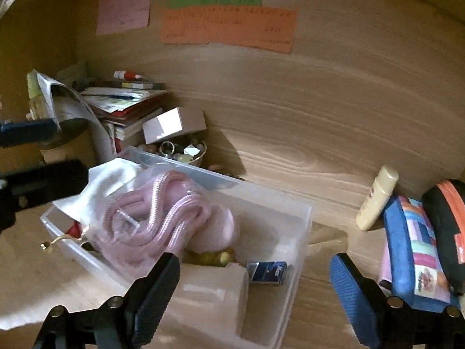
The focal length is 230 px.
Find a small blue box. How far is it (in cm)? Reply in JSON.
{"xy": [268, 273], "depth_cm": 21.2}
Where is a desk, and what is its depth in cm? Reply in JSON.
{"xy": [329, 159], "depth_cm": 30.9}
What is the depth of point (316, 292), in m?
0.224
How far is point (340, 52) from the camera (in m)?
0.217
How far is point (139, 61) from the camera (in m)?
0.288
